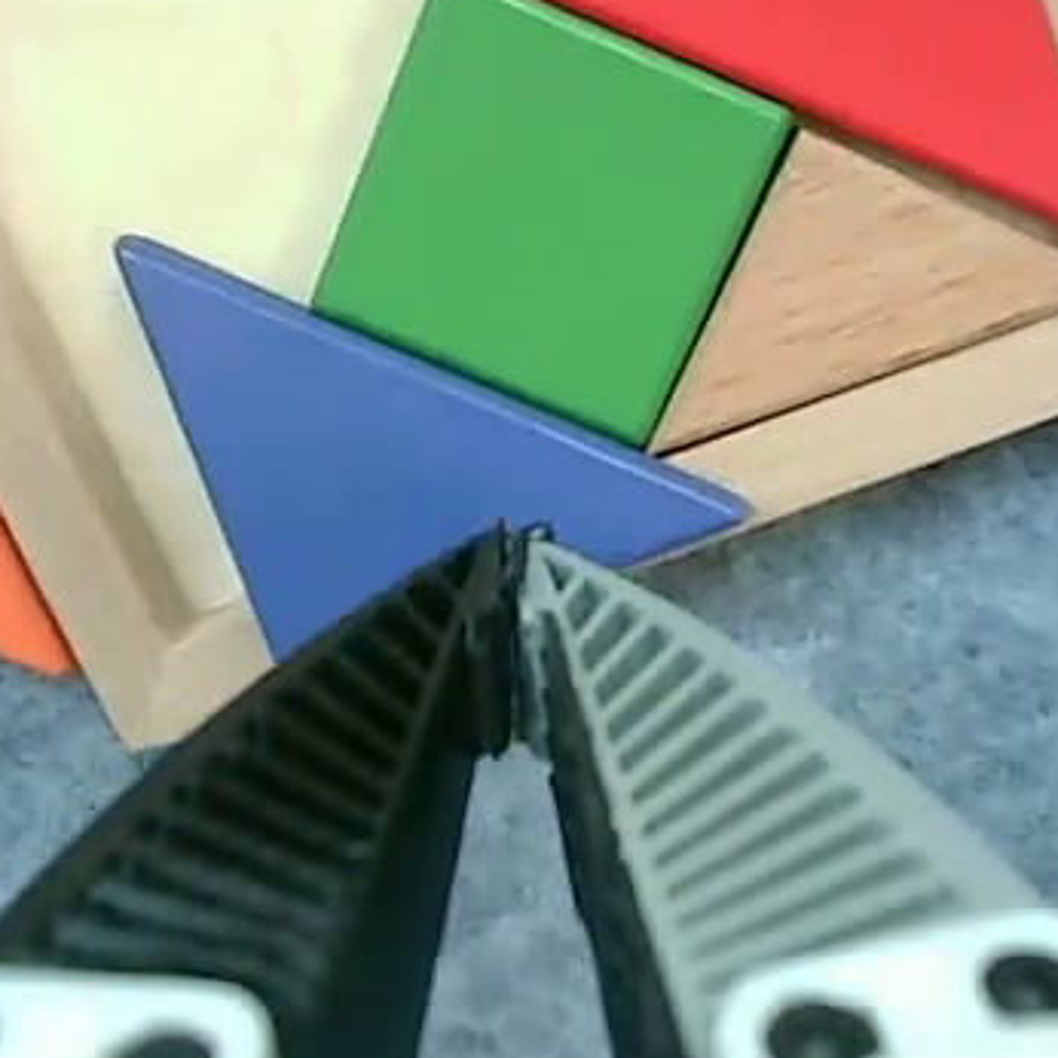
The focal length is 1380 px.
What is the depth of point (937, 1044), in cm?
7.0
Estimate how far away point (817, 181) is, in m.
0.129
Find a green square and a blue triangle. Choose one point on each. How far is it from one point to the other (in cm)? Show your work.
Green square: pixel (561, 188), depth ~ 13.0 cm
Blue triangle: pixel (356, 460), depth ~ 13.7 cm
Difference in the image plane ~ 3.3 cm
Depth difference = 13.7 - 13.0 = 0.7 cm
Distance = sqrt(difference in the image plane**2 + depth difference**2) = sqrt(3.3**2 + 0.7**2) = 3.4 cm
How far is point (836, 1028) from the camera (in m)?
0.073
